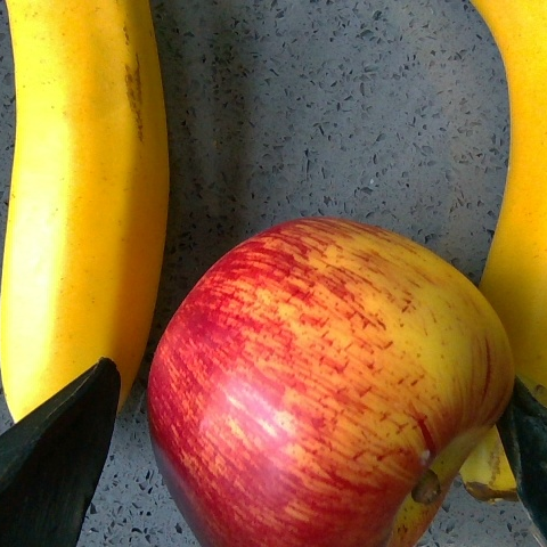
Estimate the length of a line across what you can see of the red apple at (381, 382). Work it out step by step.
Actual size ≈ 7.0 cm
Endpoints: (148, 382), (513, 382)
Apparent size = 513 - 148 = 365 px
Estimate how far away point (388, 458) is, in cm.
6.7
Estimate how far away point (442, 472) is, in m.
0.079
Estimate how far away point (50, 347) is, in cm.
10.1
